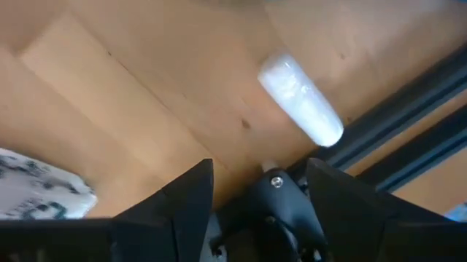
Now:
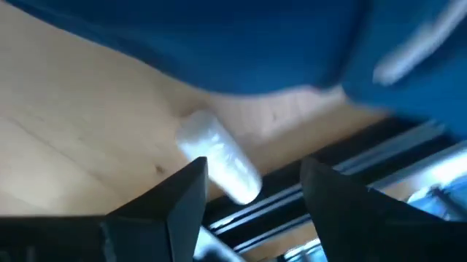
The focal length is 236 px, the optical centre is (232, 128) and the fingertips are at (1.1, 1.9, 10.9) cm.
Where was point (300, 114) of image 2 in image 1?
[366, 50]
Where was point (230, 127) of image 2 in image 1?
[304, 68]
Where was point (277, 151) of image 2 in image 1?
[351, 95]
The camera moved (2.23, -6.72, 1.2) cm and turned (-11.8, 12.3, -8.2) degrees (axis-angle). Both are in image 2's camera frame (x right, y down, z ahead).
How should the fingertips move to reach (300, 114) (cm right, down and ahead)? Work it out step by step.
Match in image 1: (366, 50)
Lens distortion: small
Without the rotation = (366, 50) rotated by (11.8, -12.3, 8.2) degrees = (326, 19)
Parallax in y = 19 - 114 = -95 px
Pixels from centre = 19 - 128 = -109 px
Depth = (focal length * move down - pixels from centre * move ahead) / parallax = (236 * (-6.72) - (-109) * 1.2) / (-95) = (-1585.92 - (-130.8)) / (-95) = -1455.12 / (-95) = 15.3 cm
Right of the camera = (x - centre x) * depth / focal length = (300 - 232) * 15.3 / 236 = 4.4 cm
Down from the camera = (y - centre y) * depth / focal length = (114 - 128) * 15.3 / 236 = -0.9 cm
From the fingertips = (right, down, depth) - fingertips = (4.4, -0.9, 15.3) - (1.1, 1.9, 10.9) = (3.3, -2.8, 4.4) cm
Would closing now pinch that exact spot? no
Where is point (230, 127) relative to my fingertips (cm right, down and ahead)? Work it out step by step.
Match in image 1: (304, 68)
Lens distortion: small
Without the rotation = (304, 68) rotated by (11.8, -12.3, 8.2) degrees = (266, 25)
Parallax in y = 25 - 127 = -102 px
Pixels from centre = 25 - 128 = -103 px
Depth = (focal length * move down - pixels from centre * move ahead) / parallax = (236 * (-6.72) - (-103) * 1.2) / (-102) = (-1585.92 - (-123.6)) / (-102) = -1462.32 / (-102) = 14.3 cm
Right of the camera = (x - centre x) * depth / focal length = (230 - 232) * 14.3 / 236 = -0.1 cm
Down from the camera = (y - centre y) * depth / focal length = (127 - 128) * 14.3 / 236 = -0.1 cm
From the fingertips = (right, down, depth) - fingertips = (-0.1, -0.1, 14.3) - (1.1, 1.9, 10.9) = (-1.2, -2.0, 3.4) cm
Would closing now pinch that exact spot? no
